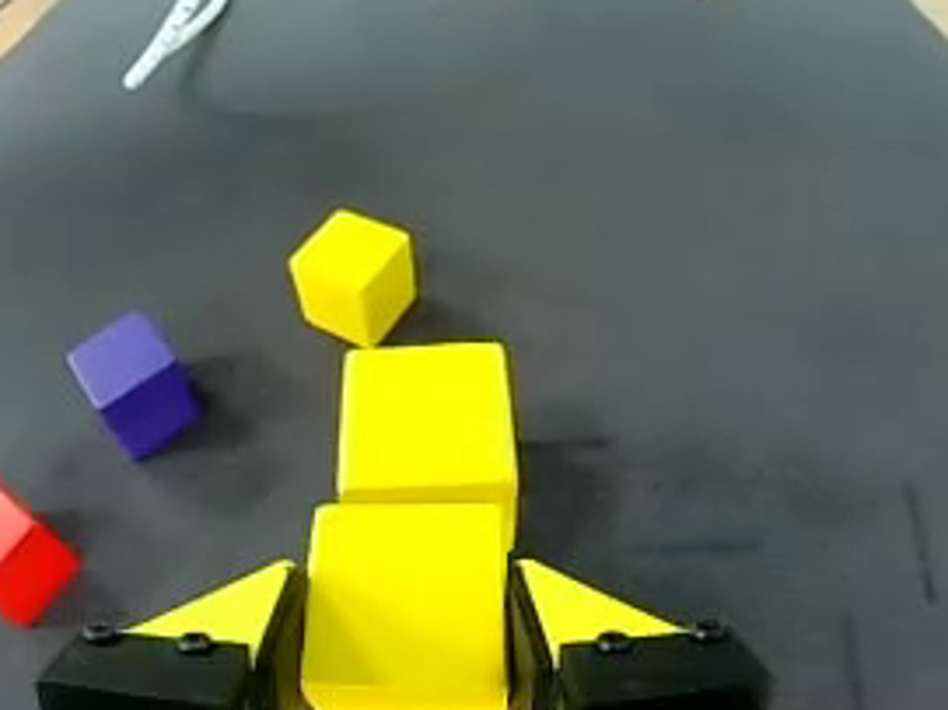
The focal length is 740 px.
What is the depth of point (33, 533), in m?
0.180
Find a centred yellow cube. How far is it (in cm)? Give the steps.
Position in the image: (358, 260)
Edge pixels: (299, 249), (409, 304)
Apparent span = sqrt((409 - 299)**2 + (304 - 249)**2) = 123 px
Physical span ~ 4.2 cm
Depth = focal length * physical span / apparent span = 740 * 4.2 / 123 = 25.3 cm
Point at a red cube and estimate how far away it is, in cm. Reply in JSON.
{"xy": [8, 557], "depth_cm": 17.3}
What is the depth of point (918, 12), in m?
0.425
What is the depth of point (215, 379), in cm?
24.9
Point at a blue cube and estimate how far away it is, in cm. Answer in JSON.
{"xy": [124, 365], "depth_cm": 21.6}
